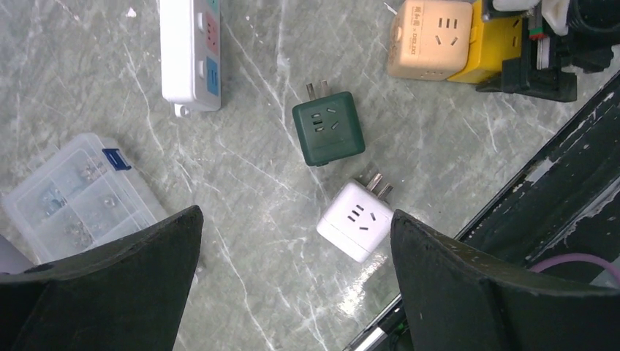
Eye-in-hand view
need width of the dark green cube socket at (326, 118)
Answer:
0.055 m.
Please report the distance between the lens and the white power strip at (190, 16).
Answer:
0.269 m.
Tell me the distance from the camera to the dark green cube socket at (326, 118).
Answer:
0.282 m.
